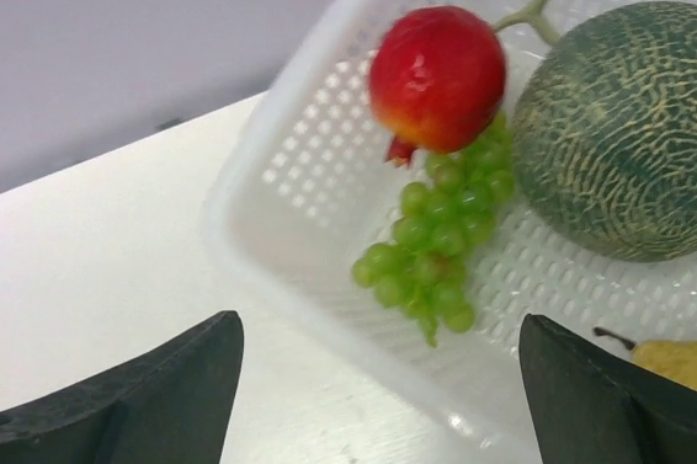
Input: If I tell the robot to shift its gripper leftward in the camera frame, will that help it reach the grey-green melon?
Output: No
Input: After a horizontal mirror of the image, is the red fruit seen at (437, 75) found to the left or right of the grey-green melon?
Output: Right
